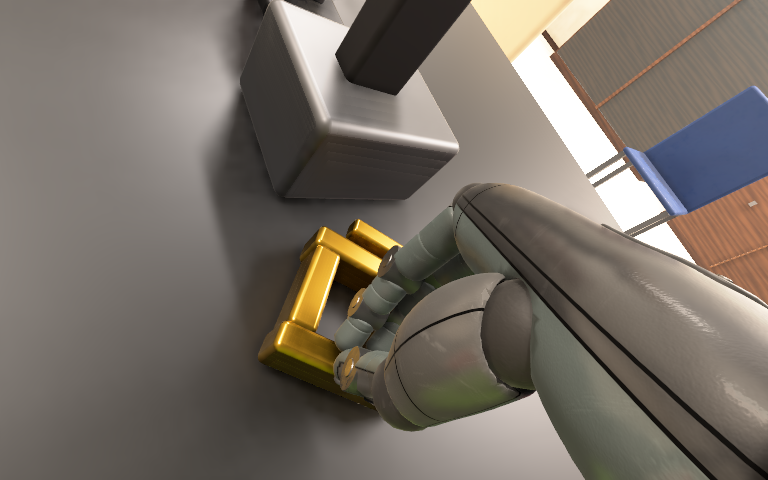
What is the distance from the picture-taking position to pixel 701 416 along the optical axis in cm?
4.9

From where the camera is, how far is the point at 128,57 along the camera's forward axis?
253 mm

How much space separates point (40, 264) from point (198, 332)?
75 millimetres

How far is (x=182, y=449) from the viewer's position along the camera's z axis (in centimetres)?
16.6

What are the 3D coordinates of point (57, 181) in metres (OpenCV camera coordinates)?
(-0.170, -0.030, 0.190)

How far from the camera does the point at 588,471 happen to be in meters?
0.063

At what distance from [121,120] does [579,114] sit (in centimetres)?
547.7

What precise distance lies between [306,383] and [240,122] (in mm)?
200

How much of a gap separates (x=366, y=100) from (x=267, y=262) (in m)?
0.129

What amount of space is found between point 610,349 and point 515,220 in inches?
1.86

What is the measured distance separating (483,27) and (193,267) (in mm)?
951

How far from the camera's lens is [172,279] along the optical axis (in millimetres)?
199

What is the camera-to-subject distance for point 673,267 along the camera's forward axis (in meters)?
0.071

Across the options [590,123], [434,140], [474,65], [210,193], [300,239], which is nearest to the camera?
[210,193]

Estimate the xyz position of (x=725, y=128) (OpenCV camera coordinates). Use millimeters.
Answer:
(2282, -745, 2443)

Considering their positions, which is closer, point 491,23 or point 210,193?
point 210,193

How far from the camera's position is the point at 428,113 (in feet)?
0.979

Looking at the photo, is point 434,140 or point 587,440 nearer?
point 587,440

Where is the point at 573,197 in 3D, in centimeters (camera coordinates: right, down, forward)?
(34.2, -7.7, 66.0)

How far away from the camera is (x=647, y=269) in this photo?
0.069 metres

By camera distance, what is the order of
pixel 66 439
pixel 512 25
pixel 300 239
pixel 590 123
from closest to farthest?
pixel 66 439 → pixel 300 239 → pixel 512 25 → pixel 590 123

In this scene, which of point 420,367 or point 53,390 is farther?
point 53,390

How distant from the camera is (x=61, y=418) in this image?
148 millimetres
